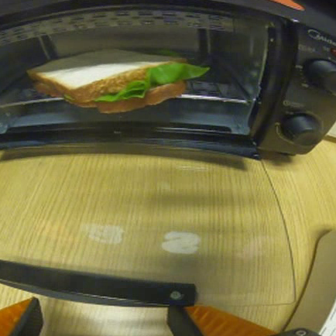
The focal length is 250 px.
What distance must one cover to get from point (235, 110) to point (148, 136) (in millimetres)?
90

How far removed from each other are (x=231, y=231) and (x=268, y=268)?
0.044 m

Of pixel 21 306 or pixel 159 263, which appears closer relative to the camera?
pixel 21 306

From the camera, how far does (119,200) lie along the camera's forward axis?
209 mm

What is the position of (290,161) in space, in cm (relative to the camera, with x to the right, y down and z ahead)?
(13.3, -1.4, 25.2)

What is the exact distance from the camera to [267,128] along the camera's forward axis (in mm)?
211

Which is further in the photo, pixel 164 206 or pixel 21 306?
pixel 164 206

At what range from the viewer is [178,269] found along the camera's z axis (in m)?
0.166

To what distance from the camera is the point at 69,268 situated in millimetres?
161

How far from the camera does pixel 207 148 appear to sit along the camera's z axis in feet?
0.736

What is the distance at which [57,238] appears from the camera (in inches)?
7.13

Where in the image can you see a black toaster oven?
(299, 77)

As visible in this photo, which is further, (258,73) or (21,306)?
(258,73)

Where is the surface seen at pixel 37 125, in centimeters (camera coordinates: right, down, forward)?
(-13.4, -5.8, 24.4)

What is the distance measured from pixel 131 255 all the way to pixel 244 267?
0.085 meters

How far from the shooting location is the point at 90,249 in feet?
0.573

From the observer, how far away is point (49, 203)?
0.206 meters

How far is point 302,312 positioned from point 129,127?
0.234 metres
